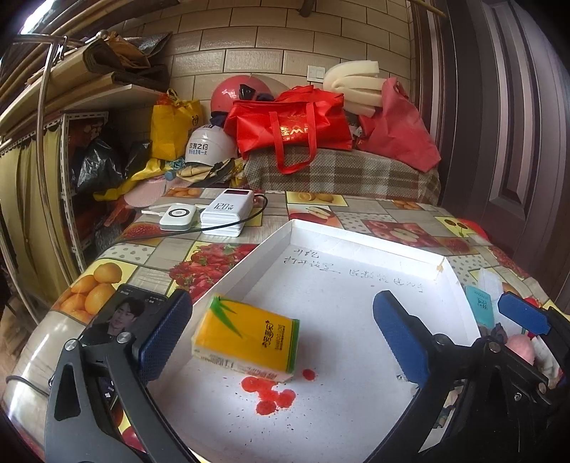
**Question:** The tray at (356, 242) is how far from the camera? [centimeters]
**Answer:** 30.4 cm

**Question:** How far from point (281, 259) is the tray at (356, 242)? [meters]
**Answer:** 0.110 m

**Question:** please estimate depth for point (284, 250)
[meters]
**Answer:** 0.323 m

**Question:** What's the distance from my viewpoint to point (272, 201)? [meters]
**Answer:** 0.528 m

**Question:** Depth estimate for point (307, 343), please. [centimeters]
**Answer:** 17.8 cm

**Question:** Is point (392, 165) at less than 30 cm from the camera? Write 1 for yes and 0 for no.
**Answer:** 0

